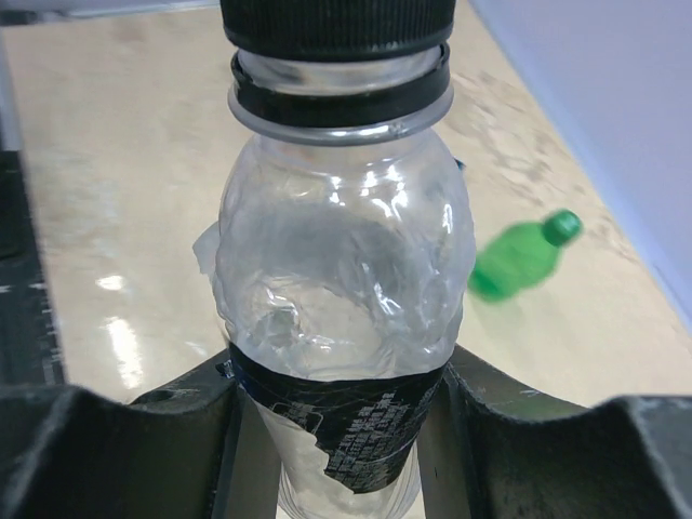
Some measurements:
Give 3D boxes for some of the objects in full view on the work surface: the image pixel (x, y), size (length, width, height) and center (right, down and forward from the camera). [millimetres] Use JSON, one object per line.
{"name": "green bottle", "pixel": [523, 255], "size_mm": [55, 38, 159], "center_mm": [176, 4, 443]}

